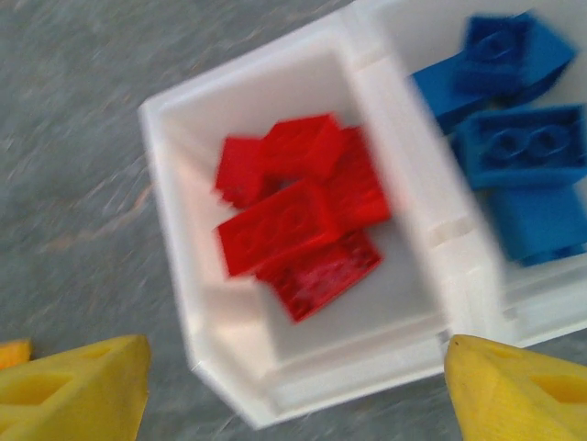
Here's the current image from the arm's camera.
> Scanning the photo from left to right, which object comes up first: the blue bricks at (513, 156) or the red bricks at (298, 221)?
the red bricks
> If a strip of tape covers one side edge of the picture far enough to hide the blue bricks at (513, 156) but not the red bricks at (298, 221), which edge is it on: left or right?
right
